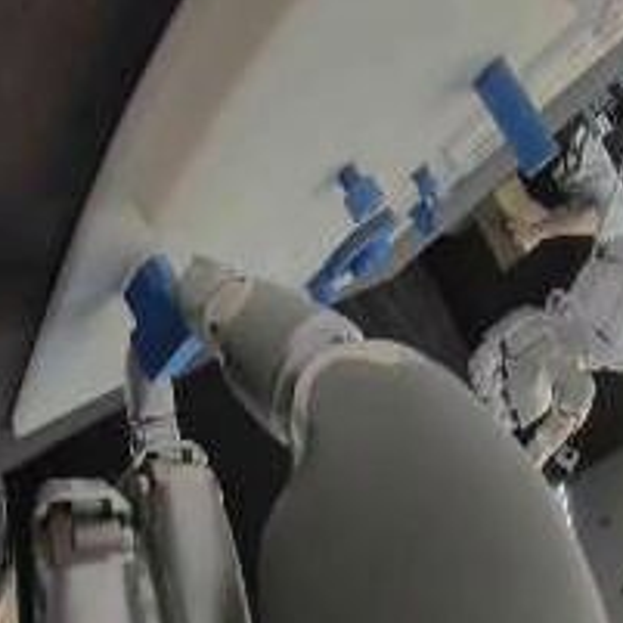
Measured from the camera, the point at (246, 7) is 7.3 centimetres away.
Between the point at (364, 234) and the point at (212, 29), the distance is 22.0 centimetres.
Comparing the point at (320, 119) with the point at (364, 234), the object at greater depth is the point at (364, 234).
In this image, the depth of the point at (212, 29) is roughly 7.7 centimetres.
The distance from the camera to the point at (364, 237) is 29.1 centimetres.
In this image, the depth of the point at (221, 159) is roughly 9.5 centimetres.
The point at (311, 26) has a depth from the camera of 7.8 centimetres.
